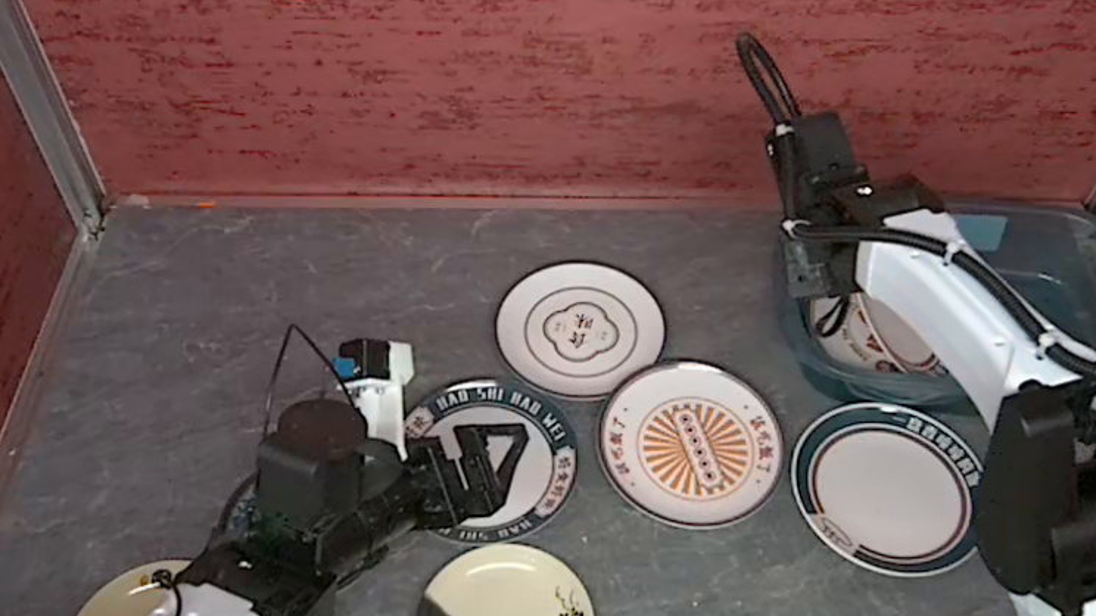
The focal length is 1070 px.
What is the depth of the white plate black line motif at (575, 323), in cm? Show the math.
Edge pixels: (522, 270), (628, 376)
True size ≈ 16.7 cm
Apparent size = √((628 − 522)² + (376 − 270)²) = 150 px
Depth = focal length × true size / apparent size = 1070 × 16.7 / 150 = 119.1 cm
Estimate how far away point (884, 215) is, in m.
0.738
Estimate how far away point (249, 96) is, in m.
1.167
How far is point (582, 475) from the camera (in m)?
1.001
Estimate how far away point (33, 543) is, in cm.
96.7
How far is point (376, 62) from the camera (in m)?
1.129
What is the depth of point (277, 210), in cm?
124.8
